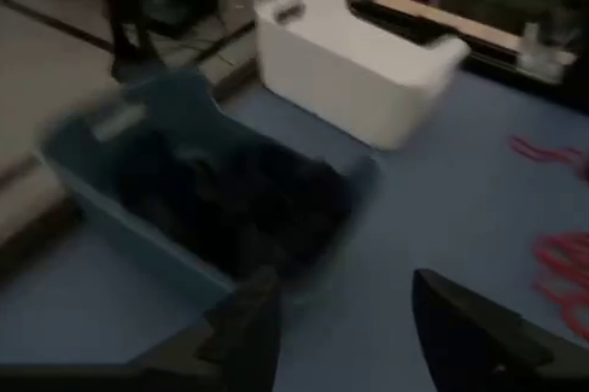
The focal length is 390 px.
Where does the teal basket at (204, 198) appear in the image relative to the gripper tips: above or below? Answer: Above.
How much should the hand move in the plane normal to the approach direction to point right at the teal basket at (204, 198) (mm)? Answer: Left: 86 millimetres, down: 21 millimetres.
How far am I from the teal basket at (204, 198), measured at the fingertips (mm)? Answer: Approximately 182 millimetres.
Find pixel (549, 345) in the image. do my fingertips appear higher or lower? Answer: Higher.
